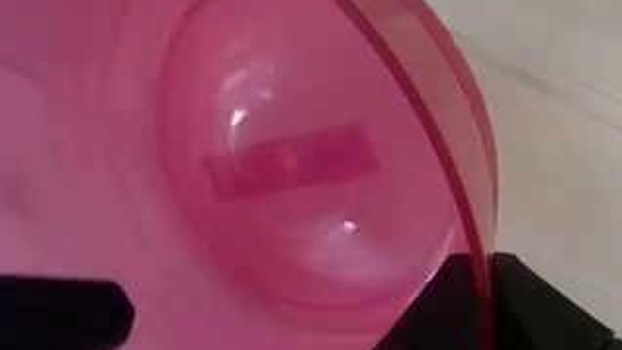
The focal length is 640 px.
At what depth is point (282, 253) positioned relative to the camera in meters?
0.150

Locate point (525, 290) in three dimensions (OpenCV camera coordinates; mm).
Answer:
(30, 16, 86)

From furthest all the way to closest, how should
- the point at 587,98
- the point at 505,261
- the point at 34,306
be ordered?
the point at 587,98 → the point at 34,306 → the point at 505,261

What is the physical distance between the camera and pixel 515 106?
20.2 cm

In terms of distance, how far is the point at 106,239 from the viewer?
0.155m

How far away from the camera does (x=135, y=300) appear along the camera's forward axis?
15.4 cm

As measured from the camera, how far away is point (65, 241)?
153mm

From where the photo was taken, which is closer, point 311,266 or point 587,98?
point 311,266

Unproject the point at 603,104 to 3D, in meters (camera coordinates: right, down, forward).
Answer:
(0.094, -0.023, 0.191)

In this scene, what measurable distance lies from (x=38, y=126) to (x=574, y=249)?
15.3 centimetres

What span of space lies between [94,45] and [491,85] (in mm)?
122

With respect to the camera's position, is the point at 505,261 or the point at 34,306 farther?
the point at 34,306

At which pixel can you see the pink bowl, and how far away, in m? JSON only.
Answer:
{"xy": [188, 139], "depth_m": 0.152}

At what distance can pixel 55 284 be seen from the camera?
0.476 ft

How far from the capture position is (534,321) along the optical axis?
0.076m

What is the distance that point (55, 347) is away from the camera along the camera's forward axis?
0.138m
